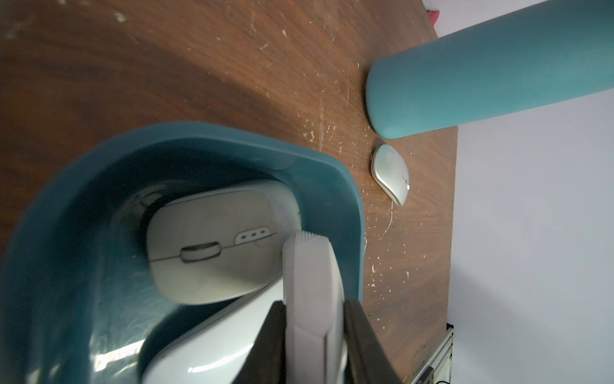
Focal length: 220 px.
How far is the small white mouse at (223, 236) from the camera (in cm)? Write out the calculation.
Actual size ≈ 5.6 cm
Endpoints: (213, 191), (237, 296)
Size in pixels = √((237 − 213)² + (296 − 191)²) = 108 px
Distance = focal length × actual size ÷ size in pixels = 220 × 5.6 ÷ 108 = 11.4 cm
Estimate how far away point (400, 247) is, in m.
0.37
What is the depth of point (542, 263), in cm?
54.7
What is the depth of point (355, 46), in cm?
26.0
